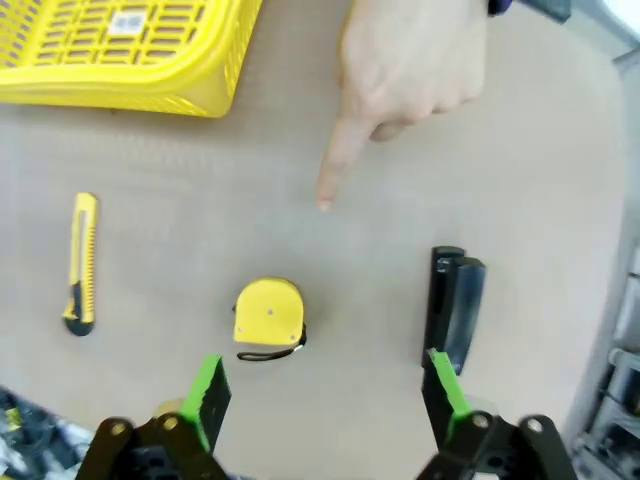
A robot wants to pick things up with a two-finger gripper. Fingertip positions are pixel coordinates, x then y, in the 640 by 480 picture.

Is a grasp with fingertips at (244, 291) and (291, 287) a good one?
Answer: No

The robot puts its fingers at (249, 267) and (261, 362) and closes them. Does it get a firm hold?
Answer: Yes

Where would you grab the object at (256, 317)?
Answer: [[224, 317], [315, 312]]

